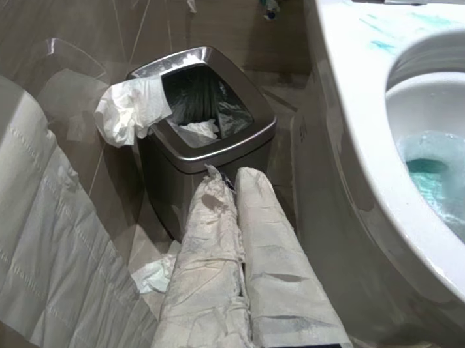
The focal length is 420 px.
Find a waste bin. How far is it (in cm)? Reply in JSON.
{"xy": [213, 96], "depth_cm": 72.7}
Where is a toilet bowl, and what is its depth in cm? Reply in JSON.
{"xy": [460, 263], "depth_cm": 35.7}
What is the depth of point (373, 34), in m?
0.522
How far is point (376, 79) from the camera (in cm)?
48.2
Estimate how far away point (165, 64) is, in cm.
68.3
